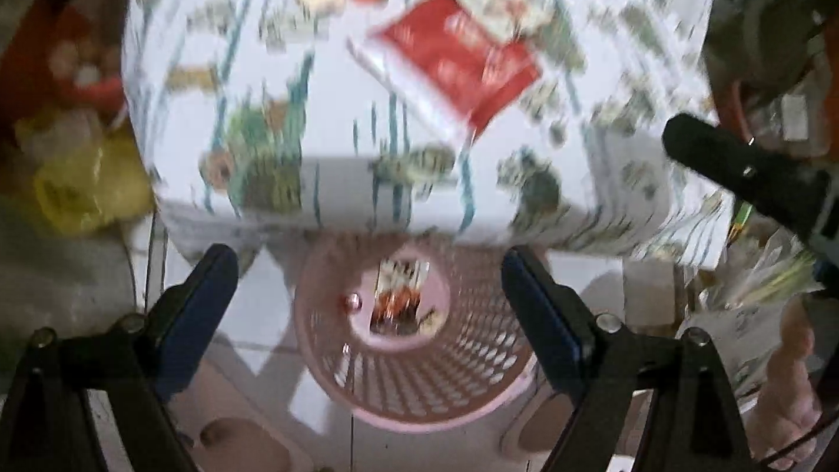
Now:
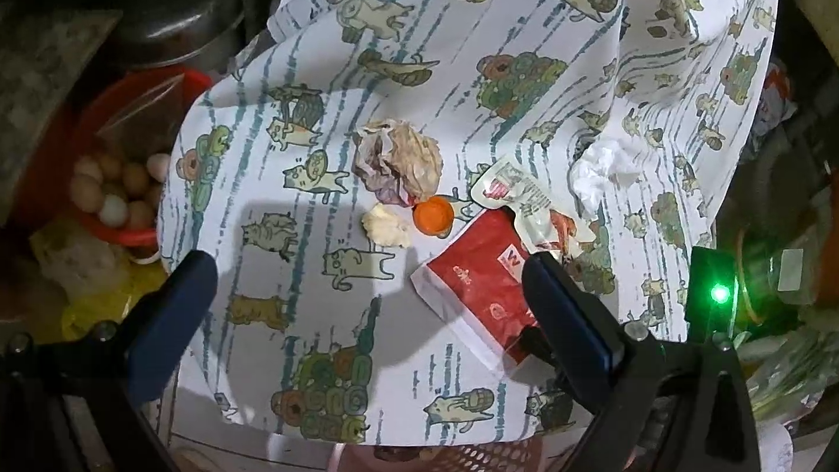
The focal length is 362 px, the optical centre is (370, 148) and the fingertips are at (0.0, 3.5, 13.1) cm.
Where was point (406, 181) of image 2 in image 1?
out of view
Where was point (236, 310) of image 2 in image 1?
[174, 82]
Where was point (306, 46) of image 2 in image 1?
out of view
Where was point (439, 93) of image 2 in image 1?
out of view
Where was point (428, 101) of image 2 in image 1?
out of view
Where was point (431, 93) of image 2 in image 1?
out of view
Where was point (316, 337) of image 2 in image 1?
[248, 92]
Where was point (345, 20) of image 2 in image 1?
out of view
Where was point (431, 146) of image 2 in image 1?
out of view
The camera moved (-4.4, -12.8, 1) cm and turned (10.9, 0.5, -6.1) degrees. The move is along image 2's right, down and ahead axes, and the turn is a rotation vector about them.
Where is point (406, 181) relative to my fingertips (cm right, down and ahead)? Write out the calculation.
Match in image 1: out of view, so can't triangulate
Depth by eye ≈ 25.6 cm
Right of the camera = (x − centre x) × depth ÷ focal length = (406 − 370) × 25.6 ÷ 362 = 2.5 cm
Down from the camera = (y − centre y) × depth ÷ focal length = (181 − 148) × 25.6 ÷ 362 = 2.3 cm
From the fingertips = (right, down, depth) − fingertips = (2.5, 2.3, 25.6) − (0.0, 3.5, 13.1) = (2.5, -1.2, 12.5) cm
Would the fingertips close on that exact spot? no
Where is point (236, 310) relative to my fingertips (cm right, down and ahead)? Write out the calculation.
Match in image 1: (174, 82)
Lens distortion: too large to triangulate
Depth by eye ≈ 21.8 cm
Right of the camera ≈ -9.2 cm
Down from the camera ≈ 11.1 cm
From the fingertips = (right, down, depth) − fingertips = (-9.2, 11.1, 21.8) − (0.0, 3.5, 13.1) = (-9.2, 7.6, 8.7) cm
Would the fingertips close on that exact spot? no
